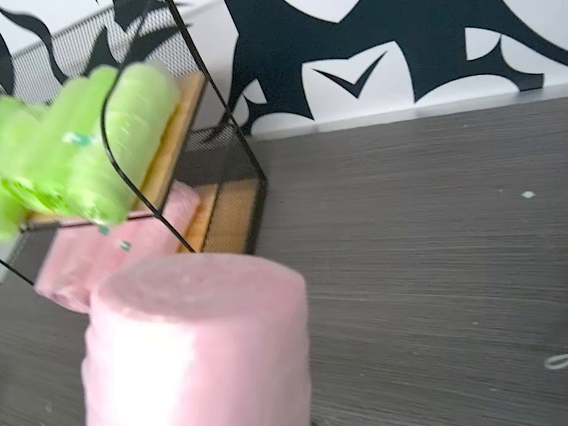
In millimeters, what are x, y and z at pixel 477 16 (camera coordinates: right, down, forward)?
(181, -178, 434)

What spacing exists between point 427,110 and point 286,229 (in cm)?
20.6

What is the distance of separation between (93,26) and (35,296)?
1.239 ft

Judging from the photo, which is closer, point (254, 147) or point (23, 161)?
point (23, 161)

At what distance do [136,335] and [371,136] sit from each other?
467 mm

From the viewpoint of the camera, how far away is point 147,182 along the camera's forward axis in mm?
322

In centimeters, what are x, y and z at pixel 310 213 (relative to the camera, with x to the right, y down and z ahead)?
(2.5, 0.0, 46.8)

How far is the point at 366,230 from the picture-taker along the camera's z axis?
1.417ft

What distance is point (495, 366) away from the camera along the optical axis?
1.080ft

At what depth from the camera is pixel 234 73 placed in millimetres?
536

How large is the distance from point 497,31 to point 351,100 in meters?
0.157

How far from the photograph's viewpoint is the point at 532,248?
370mm

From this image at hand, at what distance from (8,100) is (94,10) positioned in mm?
164

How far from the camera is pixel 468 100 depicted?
502 millimetres

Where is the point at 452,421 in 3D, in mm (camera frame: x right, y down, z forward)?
(115, 137, 317)

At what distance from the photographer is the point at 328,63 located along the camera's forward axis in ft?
1.639

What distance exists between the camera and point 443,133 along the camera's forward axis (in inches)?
18.39

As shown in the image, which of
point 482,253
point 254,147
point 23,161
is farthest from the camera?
point 254,147

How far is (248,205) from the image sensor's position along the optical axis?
48.6 cm

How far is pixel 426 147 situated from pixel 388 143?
1.58 inches

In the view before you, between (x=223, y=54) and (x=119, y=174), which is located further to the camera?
(x=223, y=54)

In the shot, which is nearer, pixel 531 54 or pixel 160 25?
pixel 531 54

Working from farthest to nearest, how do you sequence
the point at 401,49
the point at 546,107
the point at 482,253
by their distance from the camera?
the point at 401,49 → the point at 546,107 → the point at 482,253
